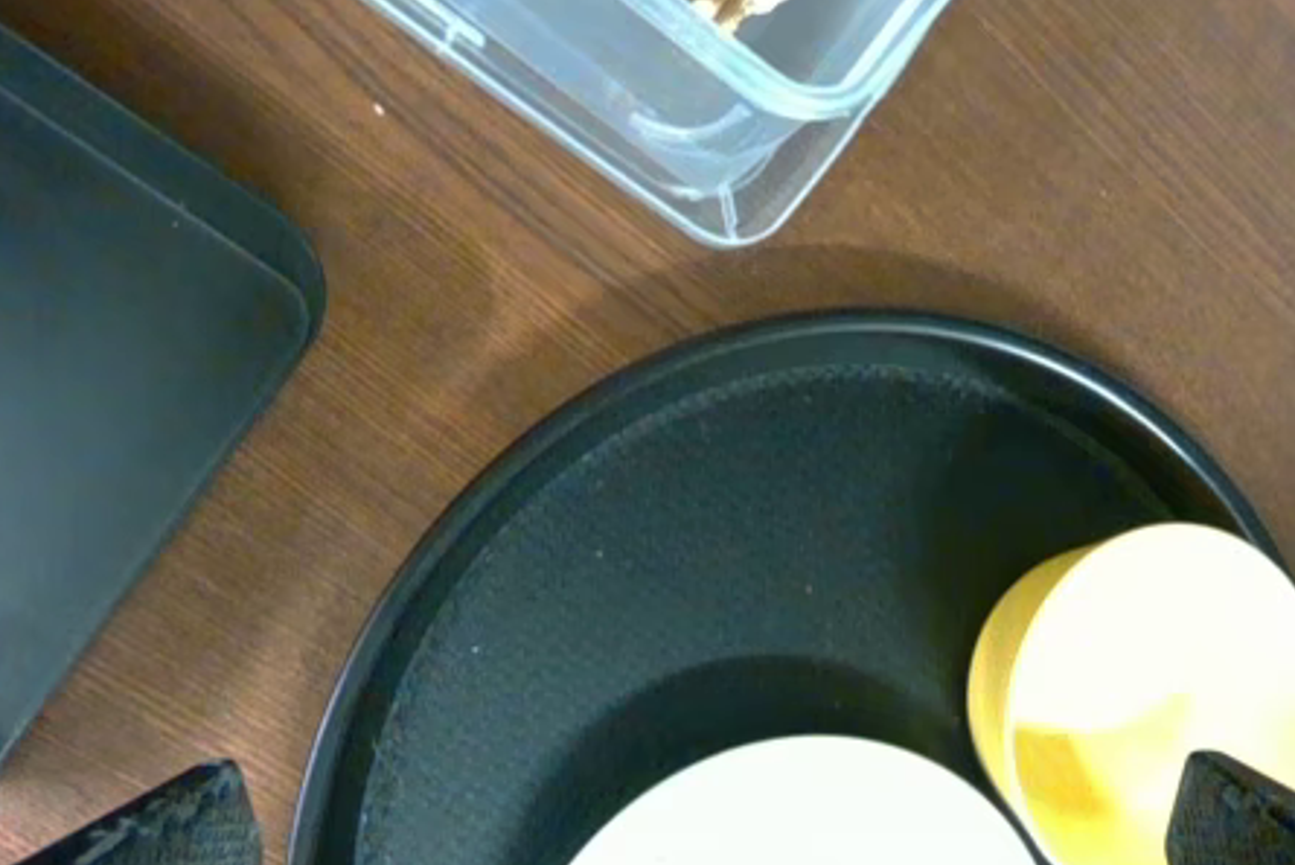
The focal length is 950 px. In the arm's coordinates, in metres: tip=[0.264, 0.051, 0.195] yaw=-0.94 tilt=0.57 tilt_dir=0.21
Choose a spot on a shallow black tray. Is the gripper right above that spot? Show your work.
Shallow black tray: at (56, 298)
Going straight down, the gripper lands at: (548, 619)
Error right in the image ≈ -0.137 m
Error up in the image ≈ 0.090 m
Image right, in the arm's axes = (cos(yaw), sin(yaw)) = (cos(-0.94), sin(-0.94)) = (0.590, -0.808)
Image up, in the arm's axes = (-sin(yaw), cos(yaw)) = (0.808, 0.590)
Move = error right · image right + error up · image up = -0.137 · (0.590, -0.808) + 0.090 · (0.808, 0.590) = (-0.008, 0.164) m
Target = tip + move = (0.264, 0.051) + (-0.008, 0.164) = (0.256, 0.215) m
Length of the move = √((-0.008)² + 0.164²) = 0.164 m
Lined up (within 0.02 m)? 0.164 ≥ 0.02, so no
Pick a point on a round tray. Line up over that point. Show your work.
Round tray: at (714, 572)
Going straight down, the gripper lands at: (548, 619)
Error right in the image ≈ 0.053 m
Error up in the image ≈ 0.015 m
Image right, in the arm's axes = (cos(yaw), sin(yaw)) = (cos(-0.94), sin(-0.94)) = (0.590, -0.808)
Image up, in the arm's axes = (-sin(yaw), cos(yaw)) = (0.808, 0.590)
Move = error right · image right + error up · image up = 0.053 · (0.590, -0.808) + 0.015 · (0.808, 0.590) = (0.043, -0.034) m
Target = tip + move = (0.264, 0.051) + (0.043, -0.034) = (0.307, 0.017) m
Length of the move = √(0.043² + (-0.034)²) = 0.055 m
Already lined up (within 0.02 m)? 0.055 ≥ 0.02, so no
